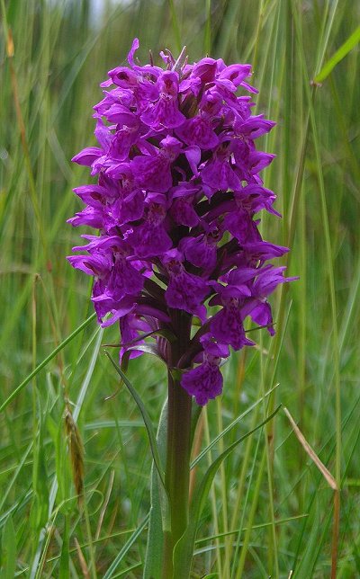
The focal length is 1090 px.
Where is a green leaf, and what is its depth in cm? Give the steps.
Location: (199, 503)
Edges: (174, 575), (280, 405)
Apparent size = √((280 − 174)² + (575 − 405)²) = 200 px
True size ≈ 4.9 cm
Depth = focal length × true size / apparent size = 1090 × 4.9 / 200 = 26.7 cm
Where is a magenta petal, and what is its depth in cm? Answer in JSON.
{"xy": [202, 382], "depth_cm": 26.5}
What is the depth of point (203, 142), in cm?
26.1
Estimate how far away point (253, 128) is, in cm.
27.3
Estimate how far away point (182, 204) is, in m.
0.262
